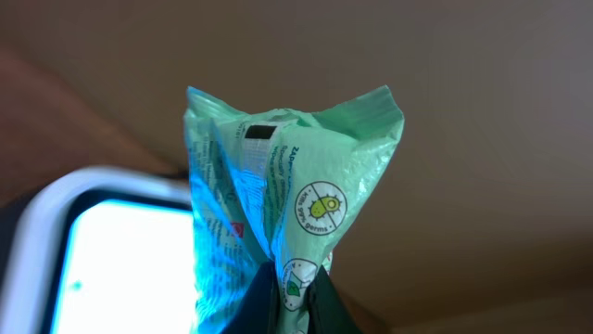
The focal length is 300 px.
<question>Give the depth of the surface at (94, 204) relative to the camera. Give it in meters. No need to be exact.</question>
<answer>About 0.11 meters.</answer>
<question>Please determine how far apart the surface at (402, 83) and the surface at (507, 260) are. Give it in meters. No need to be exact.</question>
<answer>About 0.41 meters.</answer>
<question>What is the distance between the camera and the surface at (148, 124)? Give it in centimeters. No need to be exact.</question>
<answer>About 24 centimeters.</answer>
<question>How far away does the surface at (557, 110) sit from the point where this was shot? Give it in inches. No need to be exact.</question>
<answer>About 10 inches.</answer>
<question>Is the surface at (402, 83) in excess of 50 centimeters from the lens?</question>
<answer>No.</answer>
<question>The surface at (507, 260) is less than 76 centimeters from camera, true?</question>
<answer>Yes.</answer>
